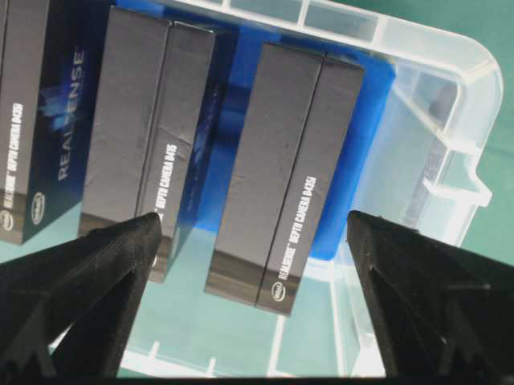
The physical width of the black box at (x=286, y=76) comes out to 1.2 inches.
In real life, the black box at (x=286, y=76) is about 5.6 inches long.
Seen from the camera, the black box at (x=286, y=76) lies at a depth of 10.2 inches.
